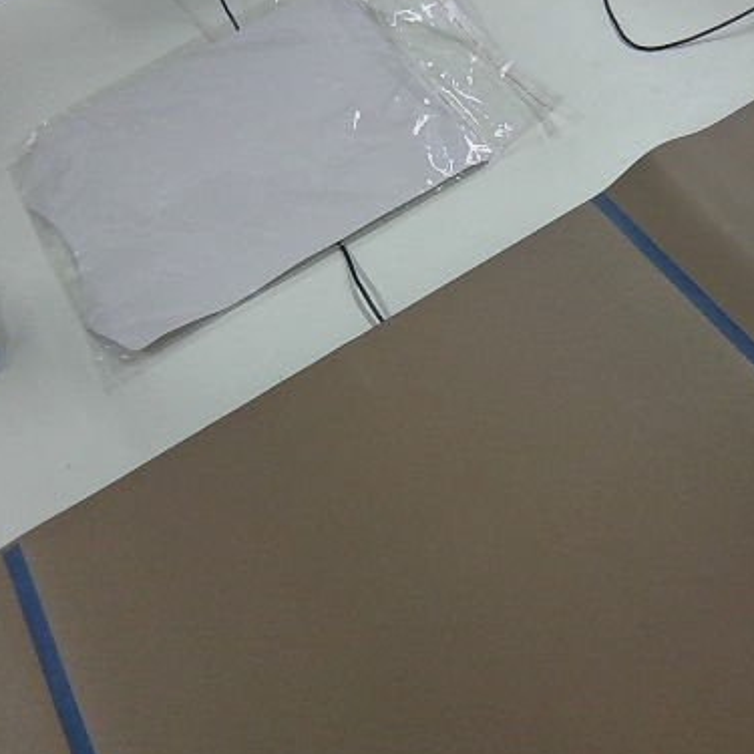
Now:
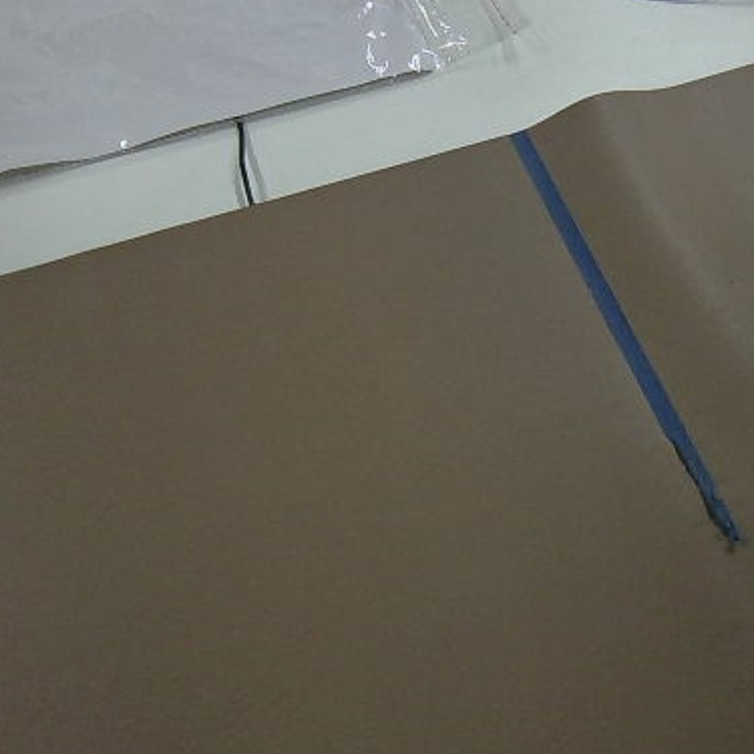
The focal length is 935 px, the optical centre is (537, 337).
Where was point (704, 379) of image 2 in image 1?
out of view
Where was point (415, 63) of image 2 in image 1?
[471, 157]
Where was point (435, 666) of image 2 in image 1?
[675, 641]
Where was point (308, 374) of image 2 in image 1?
[495, 435]
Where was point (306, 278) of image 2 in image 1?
[466, 358]
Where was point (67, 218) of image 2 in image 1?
[224, 362]
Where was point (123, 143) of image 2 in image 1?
[249, 288]
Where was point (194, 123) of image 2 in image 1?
[303, 256]
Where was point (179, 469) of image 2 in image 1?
[418, 536]
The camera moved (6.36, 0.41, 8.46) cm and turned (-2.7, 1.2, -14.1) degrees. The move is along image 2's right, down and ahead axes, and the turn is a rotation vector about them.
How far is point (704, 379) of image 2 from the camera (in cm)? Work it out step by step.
Match in image 1: out of view, so can't triangulate
Depth by eye ≈ 44.8 cm
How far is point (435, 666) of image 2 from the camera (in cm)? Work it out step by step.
Match in image 1: (675, 641)
Lens distortion: small
With the camera's turn undone = (675, 641) rotated by (2.7, -1.2, 14.1) degrees = (582, 614)
Parallax in x = 582 − 435 = 147 px
Pixels from centre = 582 − 537 = 45 px
Depth = (focal length × move right − pixels from centre × move ahead) ÷ parallax = (935 × 6.36 − 45 × 8.46) ÷ 147 = (5946.6 − 380.7) ÷ 147 = 5565.9 ÷ 147 = 37.9 cm
